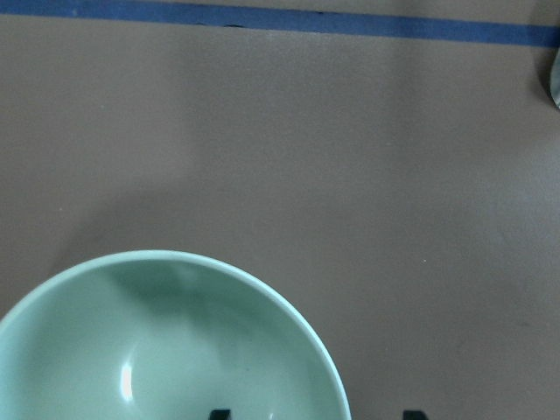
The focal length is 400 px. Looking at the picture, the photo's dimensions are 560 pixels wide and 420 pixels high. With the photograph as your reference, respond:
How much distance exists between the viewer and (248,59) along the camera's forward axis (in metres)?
0.19

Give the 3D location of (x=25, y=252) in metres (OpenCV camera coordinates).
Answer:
(-0.123, 0.021, 0.194)

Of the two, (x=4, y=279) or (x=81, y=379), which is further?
(x=4, y=279)

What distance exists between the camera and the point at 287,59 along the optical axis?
0.633ft

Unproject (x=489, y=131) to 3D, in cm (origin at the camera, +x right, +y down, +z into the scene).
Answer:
(10.0, -3.7, 19.4)

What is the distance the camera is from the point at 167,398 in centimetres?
18.6

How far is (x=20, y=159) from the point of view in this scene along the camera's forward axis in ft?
0.64

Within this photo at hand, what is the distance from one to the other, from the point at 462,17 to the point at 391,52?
38 mm

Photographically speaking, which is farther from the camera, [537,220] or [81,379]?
[537,220]

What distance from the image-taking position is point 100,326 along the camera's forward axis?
0.17 m

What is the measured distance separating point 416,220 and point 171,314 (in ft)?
0.40

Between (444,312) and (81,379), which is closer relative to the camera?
(81,379)

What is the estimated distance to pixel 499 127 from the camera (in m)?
0.19

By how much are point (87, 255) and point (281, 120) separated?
0.372ft

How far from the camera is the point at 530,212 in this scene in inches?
7.65

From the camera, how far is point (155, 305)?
0.18m

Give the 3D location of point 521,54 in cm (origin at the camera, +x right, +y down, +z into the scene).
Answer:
(11.5, -7.4, 19.3)

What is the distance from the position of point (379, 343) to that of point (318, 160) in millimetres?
93

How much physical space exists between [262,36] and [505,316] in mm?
178

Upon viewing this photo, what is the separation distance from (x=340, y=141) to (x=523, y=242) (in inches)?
3.97

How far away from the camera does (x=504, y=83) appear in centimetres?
19.3
